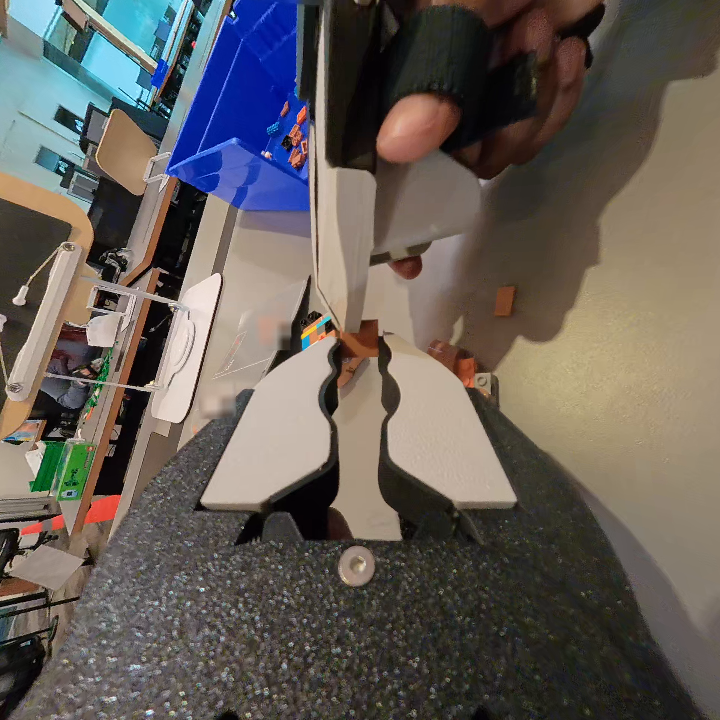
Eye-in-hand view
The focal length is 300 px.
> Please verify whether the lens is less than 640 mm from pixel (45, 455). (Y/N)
N
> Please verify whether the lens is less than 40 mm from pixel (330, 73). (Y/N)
N
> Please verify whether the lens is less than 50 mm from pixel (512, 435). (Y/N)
N
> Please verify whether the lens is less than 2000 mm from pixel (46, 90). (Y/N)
N
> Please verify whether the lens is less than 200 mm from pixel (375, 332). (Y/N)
Y
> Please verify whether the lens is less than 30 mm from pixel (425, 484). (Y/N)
N
